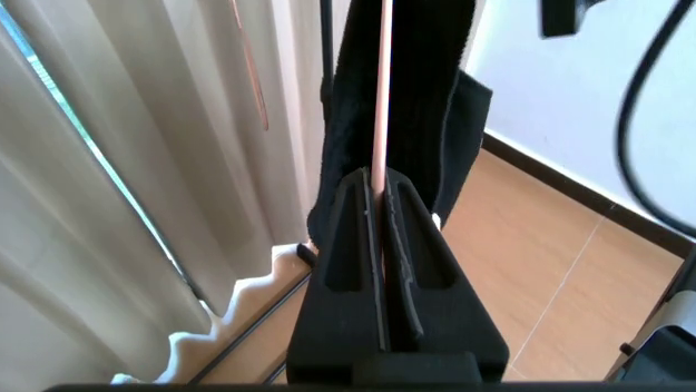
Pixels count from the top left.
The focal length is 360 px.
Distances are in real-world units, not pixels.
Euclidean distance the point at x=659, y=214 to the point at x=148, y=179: 64.9in
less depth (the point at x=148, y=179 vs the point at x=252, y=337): the point at x=148, y=179
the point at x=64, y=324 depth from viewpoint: 30.7in
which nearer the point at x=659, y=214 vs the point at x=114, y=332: the point at x=114, y=332
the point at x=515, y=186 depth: 61.6in
